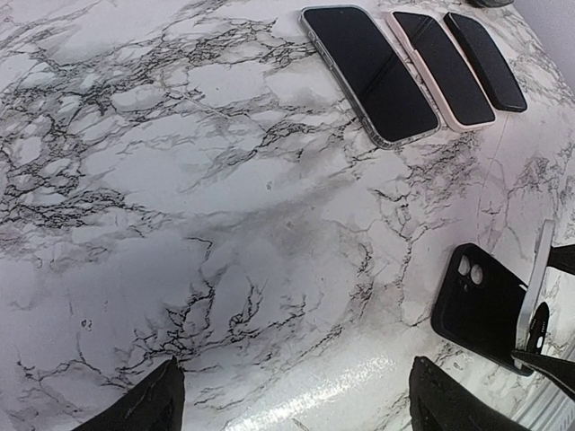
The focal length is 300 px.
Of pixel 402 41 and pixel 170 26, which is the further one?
pixel 402 41

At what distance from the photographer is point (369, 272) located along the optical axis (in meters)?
0.193

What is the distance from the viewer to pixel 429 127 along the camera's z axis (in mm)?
225

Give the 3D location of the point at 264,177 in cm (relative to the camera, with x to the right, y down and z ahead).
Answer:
(-1.8, -2.8, 19.1)

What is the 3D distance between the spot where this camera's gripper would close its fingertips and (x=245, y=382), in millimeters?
84

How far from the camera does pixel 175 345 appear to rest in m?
0.155

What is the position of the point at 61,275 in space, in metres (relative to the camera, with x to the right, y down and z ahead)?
(-0.142, 0.033, 0.146)

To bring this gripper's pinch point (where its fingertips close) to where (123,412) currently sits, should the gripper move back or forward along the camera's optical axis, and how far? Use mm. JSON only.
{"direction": "back", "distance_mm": 35}

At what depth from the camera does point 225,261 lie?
174 mm

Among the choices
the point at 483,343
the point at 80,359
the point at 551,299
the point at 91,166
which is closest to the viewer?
the point at 80,359

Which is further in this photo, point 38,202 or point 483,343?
point 483,343

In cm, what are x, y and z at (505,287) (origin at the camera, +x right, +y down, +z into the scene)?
(17.5, 5.5, 20.4)

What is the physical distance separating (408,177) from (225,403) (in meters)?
0.201

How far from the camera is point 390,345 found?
18.5 centimetres

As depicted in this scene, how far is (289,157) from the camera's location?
19.9 centimetres

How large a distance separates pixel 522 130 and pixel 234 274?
0.360 metres

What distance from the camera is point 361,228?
0.199m

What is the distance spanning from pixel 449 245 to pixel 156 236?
0.208m

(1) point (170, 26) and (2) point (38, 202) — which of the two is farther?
(1) point (170, 26)

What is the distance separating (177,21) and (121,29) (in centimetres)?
4.9

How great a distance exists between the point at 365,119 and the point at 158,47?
0.172 metres

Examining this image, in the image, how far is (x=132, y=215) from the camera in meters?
0.166

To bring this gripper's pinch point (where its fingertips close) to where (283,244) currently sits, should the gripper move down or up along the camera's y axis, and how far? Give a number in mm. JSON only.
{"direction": "up", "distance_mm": 39}

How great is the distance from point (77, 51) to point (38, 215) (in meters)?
0.139

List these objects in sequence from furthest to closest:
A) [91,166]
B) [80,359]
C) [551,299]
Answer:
[551,299], [91,166], [80,359]

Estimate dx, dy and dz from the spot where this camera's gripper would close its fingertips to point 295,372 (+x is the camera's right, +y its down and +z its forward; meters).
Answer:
(0.000, 0.038, 0.075)

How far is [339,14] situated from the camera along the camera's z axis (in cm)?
23.3
